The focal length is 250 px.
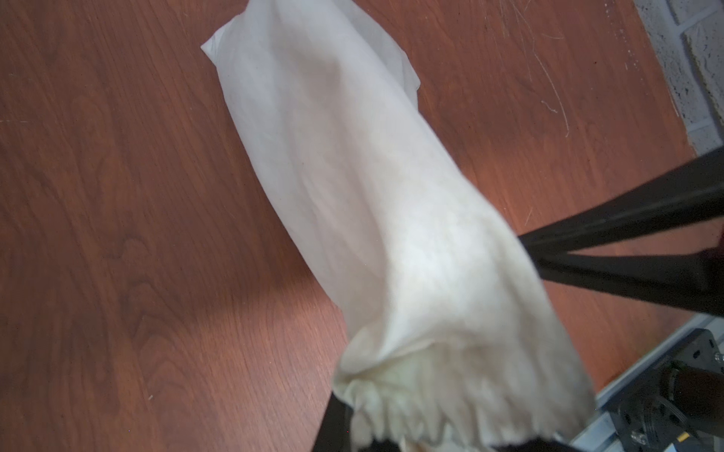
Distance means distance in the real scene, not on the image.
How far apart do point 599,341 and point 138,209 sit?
19.24 inches

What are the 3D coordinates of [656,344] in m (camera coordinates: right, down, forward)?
(0.383, 0.132, 0.323)

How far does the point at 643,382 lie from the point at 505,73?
0.389 m

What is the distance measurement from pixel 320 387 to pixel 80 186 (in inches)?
9.28

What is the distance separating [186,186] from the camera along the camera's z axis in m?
0.208

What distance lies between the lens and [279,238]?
0.220 m

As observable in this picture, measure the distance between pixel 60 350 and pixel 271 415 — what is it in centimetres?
15.2

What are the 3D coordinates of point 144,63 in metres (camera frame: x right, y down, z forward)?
(-0.178, -0.134, 0.214)

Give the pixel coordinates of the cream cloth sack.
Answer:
(353, 176)

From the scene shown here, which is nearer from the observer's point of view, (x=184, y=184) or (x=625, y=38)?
(x=184, y=184)

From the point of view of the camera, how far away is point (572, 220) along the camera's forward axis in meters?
0.075

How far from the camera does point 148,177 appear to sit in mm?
202

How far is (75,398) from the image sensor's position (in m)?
0.173

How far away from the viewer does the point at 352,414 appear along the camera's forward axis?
0.230 feet

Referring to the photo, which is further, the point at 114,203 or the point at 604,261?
the point at 114,203

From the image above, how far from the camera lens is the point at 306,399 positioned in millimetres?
209

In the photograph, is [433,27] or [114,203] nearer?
[114,203]

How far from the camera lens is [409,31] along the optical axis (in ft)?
0.951
